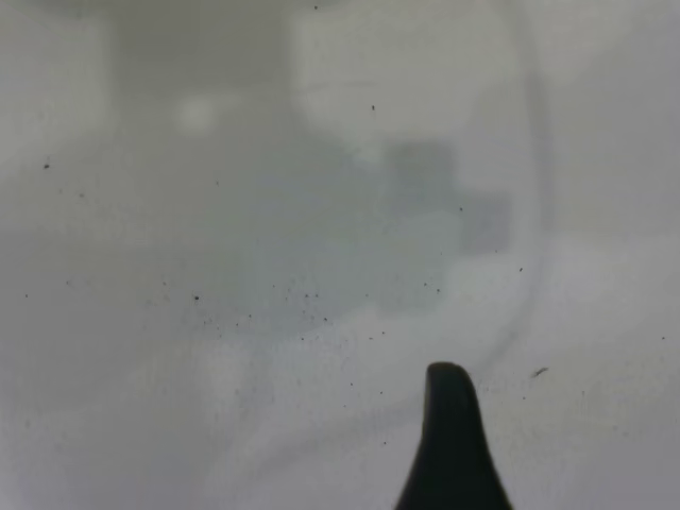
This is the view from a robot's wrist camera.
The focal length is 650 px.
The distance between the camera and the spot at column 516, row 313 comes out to 0.233 m.
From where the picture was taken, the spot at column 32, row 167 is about 0.178 m away.
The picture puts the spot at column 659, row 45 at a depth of 0.210 m.
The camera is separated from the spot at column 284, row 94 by 0.188 m.
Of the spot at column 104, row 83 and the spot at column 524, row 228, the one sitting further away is the spot at column 524, row 228.
